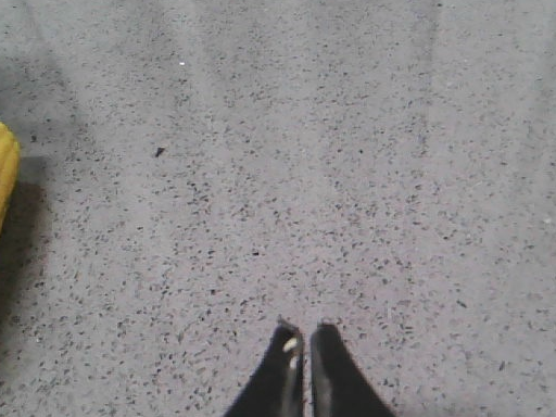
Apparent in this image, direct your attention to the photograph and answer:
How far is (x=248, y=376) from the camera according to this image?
19.6 centimetres

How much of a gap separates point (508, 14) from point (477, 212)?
206mm

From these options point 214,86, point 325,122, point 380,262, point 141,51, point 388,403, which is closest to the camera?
point 388,403

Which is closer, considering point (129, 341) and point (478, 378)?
point (478, 378)

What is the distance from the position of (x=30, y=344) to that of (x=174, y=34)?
0.260 meters

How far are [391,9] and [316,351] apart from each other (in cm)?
35.7

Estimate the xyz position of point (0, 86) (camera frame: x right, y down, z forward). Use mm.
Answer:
(-184, -81, 368)

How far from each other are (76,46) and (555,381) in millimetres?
372

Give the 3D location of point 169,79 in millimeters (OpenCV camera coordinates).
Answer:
(-70, -84, 355)

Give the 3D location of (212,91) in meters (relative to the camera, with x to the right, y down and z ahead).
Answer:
(-0.041, -0.074, 0.340)

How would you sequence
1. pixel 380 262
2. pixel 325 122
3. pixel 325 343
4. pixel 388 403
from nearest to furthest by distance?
pixel 325 343, pixel 388 403, pixel 380 262, pixel 325 122

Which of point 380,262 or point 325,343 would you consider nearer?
point 325,343

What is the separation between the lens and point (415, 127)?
294mm

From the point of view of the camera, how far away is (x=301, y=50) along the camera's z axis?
14.47 inches

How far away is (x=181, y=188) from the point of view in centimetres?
27.6

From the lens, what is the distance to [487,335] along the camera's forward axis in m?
0.197

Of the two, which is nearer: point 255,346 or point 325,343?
point 325,343

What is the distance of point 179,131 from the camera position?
1.022ft

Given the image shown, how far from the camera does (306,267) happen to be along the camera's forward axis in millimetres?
230

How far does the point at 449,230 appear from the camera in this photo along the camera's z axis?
0.776ft

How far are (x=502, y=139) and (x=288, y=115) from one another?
4.70 inches

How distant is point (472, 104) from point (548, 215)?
0.303 feet

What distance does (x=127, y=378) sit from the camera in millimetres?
201
